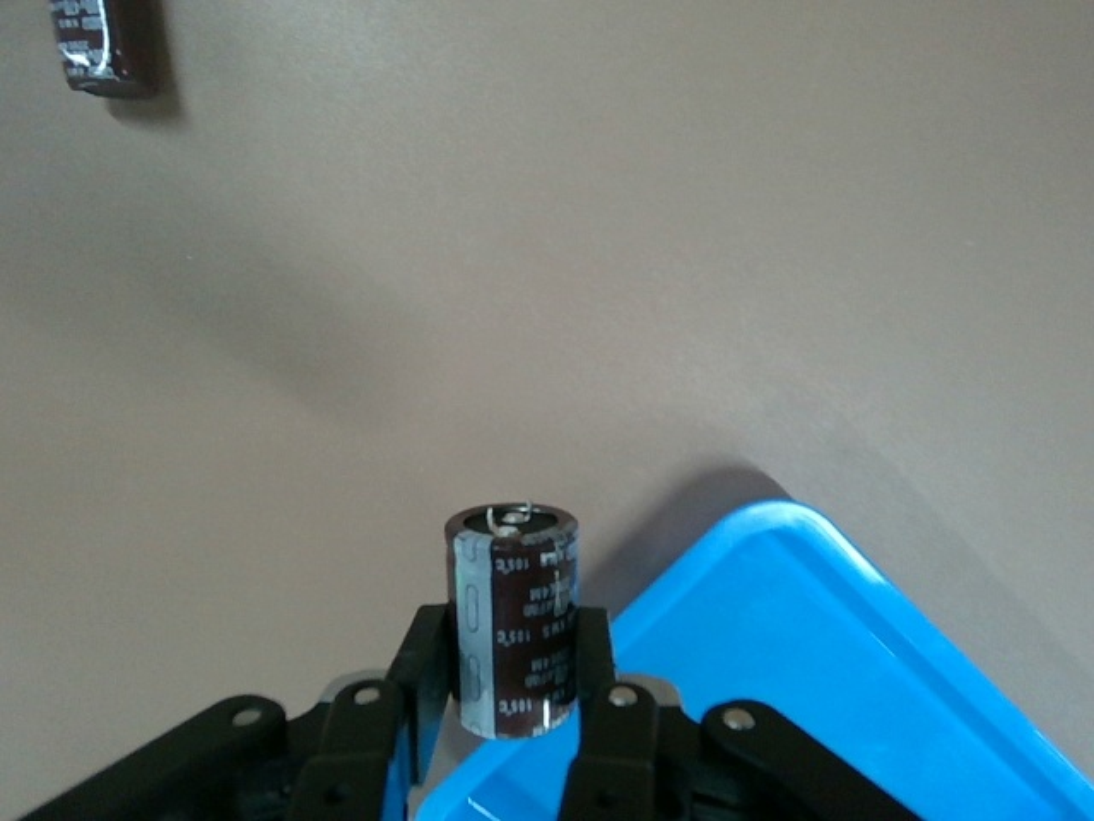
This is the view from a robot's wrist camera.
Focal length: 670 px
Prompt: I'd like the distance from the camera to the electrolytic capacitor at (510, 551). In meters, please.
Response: 0.14 meters

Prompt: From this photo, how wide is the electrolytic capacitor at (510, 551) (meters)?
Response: 0.03 meters

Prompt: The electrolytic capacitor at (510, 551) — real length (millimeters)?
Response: 51 millimeters

